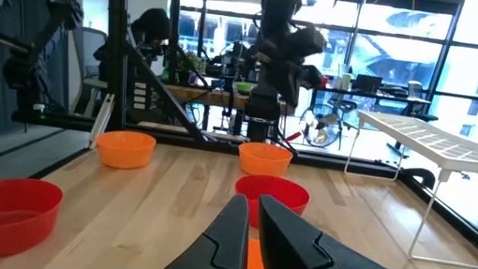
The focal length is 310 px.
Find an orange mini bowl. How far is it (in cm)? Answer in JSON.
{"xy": [122, 157], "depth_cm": 58.9}
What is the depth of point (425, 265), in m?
0.417
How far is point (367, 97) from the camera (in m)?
3.565
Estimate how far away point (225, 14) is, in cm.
339.0
